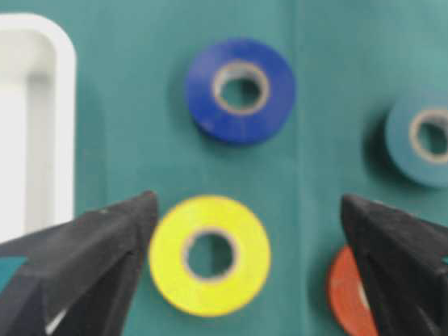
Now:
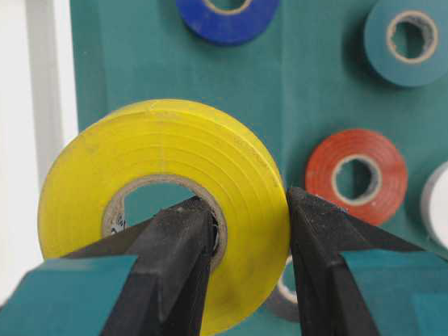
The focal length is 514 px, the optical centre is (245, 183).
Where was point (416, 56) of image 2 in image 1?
[441, 155]
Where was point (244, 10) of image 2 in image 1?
[257, 110]
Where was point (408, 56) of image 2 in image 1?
[433, 154]
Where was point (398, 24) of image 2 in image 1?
[421, 124]
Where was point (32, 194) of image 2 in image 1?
hidden
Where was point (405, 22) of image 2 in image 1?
[428, 123]
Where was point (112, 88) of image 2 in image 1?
[115, 190]
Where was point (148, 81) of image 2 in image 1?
[155, 183]
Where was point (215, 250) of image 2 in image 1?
moved
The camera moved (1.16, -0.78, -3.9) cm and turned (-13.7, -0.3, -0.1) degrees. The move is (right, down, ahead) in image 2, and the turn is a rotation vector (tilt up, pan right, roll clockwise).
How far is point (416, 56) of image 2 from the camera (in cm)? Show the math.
Same point in image 1: (441, 155)
Lens distortion: small
Without the rotation = (441, 155) rotated by (13.7, 0.3, 0.1) degrees = (453, 28)
Parallax in x = 453 - 416 = 37 px
Pixels from centre = 453 - 245 = 208 px
Depth = (focal length * move right - pixels from centre * move ahead) / parallax = (514 * 1.16 - 208 * (-3.9)) / 37 = (596.24 - (-811.2)) / 37 = 1407.44 / 37 = 38.0 cm
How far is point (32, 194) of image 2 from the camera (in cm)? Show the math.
Same point in image 1: hidden, so can't triangulate
Estimated depth ≈ 37.9 cm
